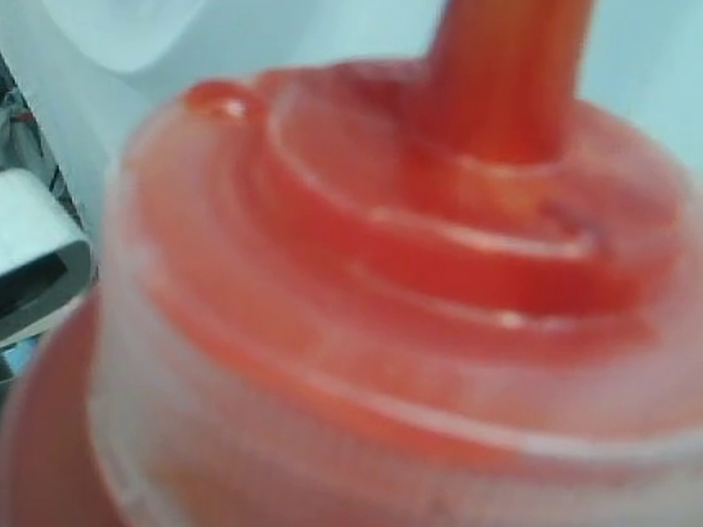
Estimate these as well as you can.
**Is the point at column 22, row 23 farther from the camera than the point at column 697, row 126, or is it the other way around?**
The point at column 22, row 23.

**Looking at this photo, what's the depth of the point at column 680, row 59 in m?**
0.505 m.

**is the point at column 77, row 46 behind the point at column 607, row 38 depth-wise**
Yes.

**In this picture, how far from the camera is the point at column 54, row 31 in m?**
1.069 m.

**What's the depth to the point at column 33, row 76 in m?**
1.190 m.

